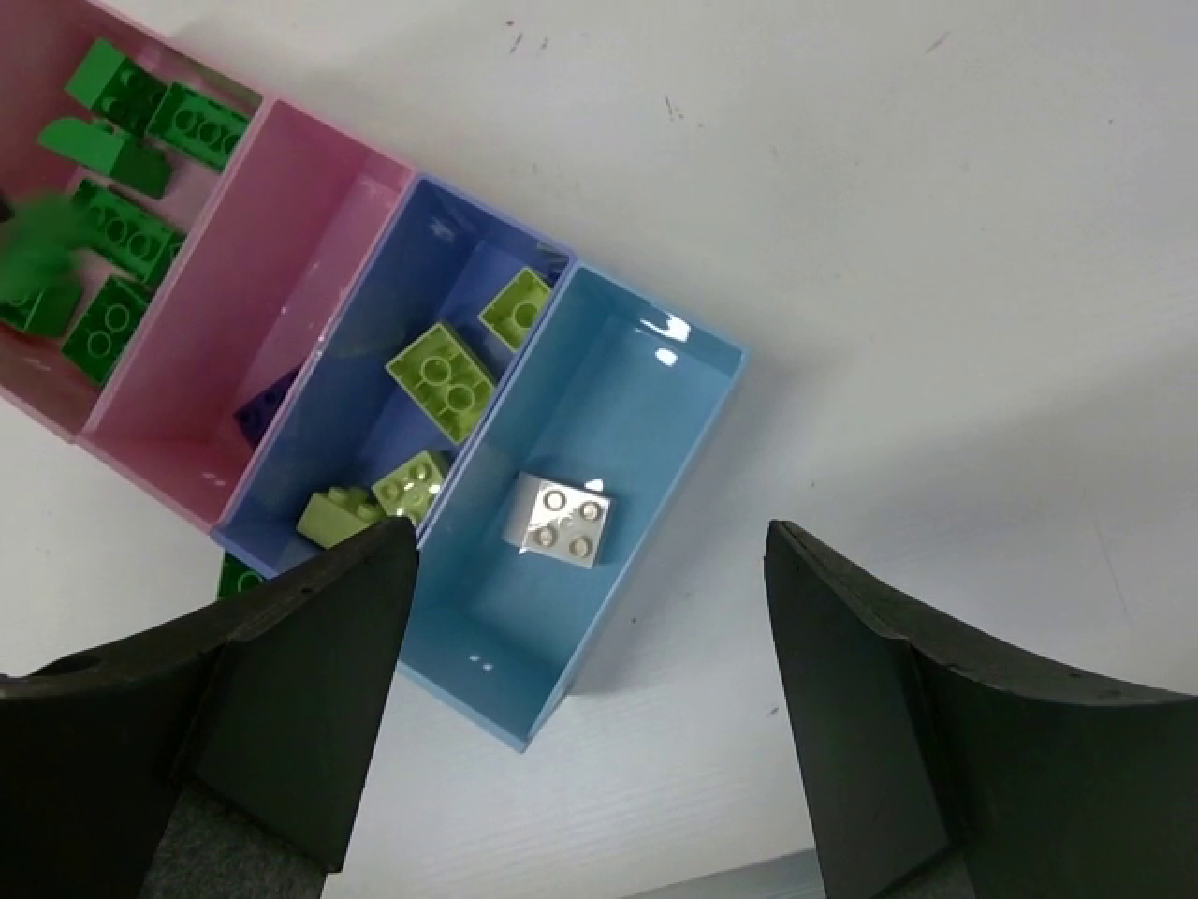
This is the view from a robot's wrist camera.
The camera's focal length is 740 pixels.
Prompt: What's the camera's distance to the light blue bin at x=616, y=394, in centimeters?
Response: 33.6

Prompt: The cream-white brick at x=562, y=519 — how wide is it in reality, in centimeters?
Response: 3.1

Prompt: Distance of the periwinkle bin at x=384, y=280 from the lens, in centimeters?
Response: 29.8

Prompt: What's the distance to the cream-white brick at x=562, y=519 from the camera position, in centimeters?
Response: 31.6

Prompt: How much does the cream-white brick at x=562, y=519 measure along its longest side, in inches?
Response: 1.8

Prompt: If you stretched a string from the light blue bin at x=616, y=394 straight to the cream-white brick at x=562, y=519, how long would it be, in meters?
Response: 0.063

